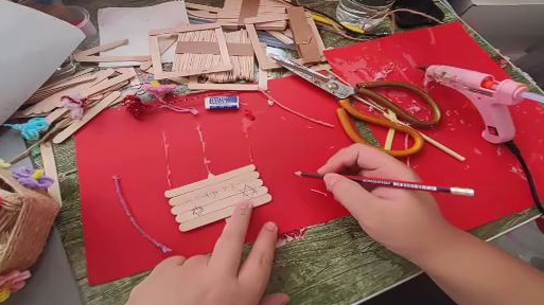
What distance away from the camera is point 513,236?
1071 mm

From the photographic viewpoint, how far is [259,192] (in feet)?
1.173

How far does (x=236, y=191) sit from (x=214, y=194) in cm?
2.2

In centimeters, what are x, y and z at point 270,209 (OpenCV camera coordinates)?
(-0.3, 6.9, 35.7)

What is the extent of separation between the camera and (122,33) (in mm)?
383

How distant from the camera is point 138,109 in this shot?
1.170 feet

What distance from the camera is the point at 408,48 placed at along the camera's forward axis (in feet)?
1.344

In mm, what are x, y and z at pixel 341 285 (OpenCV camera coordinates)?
(61, 151, 352)

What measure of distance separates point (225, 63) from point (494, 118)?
0.305 m

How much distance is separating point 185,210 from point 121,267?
0.080m

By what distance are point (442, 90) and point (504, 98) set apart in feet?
0.264

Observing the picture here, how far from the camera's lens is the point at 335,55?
1.317ft

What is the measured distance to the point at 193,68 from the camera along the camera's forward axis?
371 millimetres

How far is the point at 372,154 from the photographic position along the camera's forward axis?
0.304 metres

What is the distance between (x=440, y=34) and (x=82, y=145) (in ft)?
1.561

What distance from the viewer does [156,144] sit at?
14.36 inches

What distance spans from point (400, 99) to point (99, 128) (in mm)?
350

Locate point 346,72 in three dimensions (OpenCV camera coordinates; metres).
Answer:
(0.092, -0.131, 0.399)
